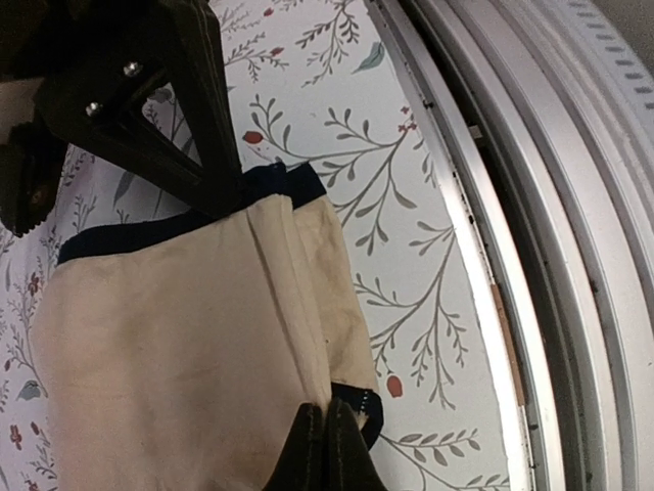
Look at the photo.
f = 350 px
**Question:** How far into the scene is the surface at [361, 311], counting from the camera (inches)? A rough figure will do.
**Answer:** 5 in

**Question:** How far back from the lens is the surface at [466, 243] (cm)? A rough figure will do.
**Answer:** 13 cm

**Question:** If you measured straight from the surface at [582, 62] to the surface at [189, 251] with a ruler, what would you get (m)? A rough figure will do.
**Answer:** 0.23 m

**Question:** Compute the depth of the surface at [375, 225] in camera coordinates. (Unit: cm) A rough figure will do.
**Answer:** 14 cm

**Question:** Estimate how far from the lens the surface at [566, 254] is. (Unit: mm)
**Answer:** 122 mm

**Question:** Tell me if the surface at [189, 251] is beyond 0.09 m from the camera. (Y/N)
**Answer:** Y

